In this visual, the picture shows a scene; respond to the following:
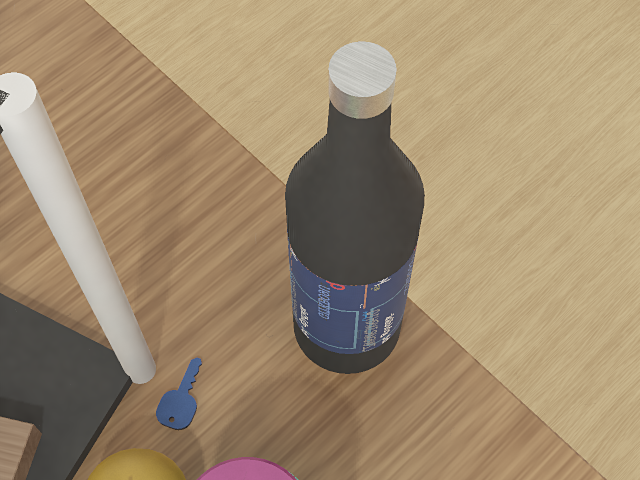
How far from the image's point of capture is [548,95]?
5.704ft

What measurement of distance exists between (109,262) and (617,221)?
4.038 ft

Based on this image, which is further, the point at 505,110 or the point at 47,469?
the point at 505,110

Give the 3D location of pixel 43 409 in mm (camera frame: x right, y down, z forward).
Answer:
(-184, 113, 681)

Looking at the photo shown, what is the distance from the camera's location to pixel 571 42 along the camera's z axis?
1.79 m

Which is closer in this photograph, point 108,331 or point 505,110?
point 108,331

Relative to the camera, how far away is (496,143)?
5.564 ft

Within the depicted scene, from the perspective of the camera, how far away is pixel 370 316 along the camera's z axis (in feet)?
2.02

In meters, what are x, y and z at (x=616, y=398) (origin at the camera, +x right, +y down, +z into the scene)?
(0.436, 0.233, 1.500)

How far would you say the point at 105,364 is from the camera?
2.279 ft

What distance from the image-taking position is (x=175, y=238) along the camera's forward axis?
2.464ft

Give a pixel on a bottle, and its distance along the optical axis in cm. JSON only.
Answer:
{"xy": [353, 220], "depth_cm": 52.1}

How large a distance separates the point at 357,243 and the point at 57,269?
0.973 feet

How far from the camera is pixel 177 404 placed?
2.267 feet

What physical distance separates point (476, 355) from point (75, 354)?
0.93 meters

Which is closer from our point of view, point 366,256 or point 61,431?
point 366,256

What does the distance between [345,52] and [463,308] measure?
1.14 metres

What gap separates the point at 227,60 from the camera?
177.2 centimetres
